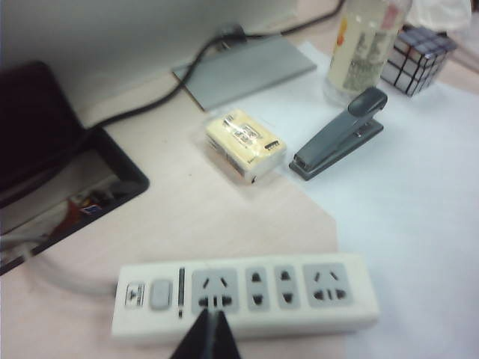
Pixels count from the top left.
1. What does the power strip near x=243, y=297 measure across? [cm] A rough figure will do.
6 centimetres
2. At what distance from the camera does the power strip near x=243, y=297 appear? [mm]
255 millimetres
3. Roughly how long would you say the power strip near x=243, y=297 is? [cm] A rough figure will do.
19 centimetres
